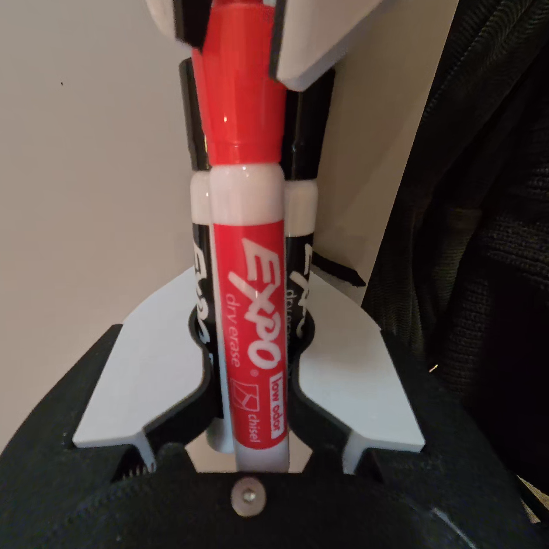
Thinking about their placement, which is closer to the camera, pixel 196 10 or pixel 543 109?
pixel 196 10

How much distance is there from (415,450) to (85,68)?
0.624 feet

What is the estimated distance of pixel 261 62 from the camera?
5.3cm

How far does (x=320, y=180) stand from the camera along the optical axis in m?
0.159

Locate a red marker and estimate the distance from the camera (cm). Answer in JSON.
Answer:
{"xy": [247, 285], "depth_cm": 6.5}

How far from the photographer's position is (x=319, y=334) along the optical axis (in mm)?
91

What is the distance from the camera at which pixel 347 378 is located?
0.076m

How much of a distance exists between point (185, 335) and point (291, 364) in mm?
34

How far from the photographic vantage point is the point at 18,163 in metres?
0.145

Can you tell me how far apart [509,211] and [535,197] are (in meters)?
0.016

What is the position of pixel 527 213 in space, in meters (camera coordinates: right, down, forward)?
(0.138, -0.032, 0.177)

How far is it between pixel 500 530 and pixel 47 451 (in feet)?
0.276

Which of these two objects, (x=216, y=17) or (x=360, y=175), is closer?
(x=216, y=17)

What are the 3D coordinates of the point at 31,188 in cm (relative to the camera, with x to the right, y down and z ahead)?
(-12.6, -4.4, 14.9)

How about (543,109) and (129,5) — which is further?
(543,109)

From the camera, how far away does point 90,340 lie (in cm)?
17.5

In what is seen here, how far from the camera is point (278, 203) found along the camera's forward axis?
6.3 cm

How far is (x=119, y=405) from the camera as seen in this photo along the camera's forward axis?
0.213ft
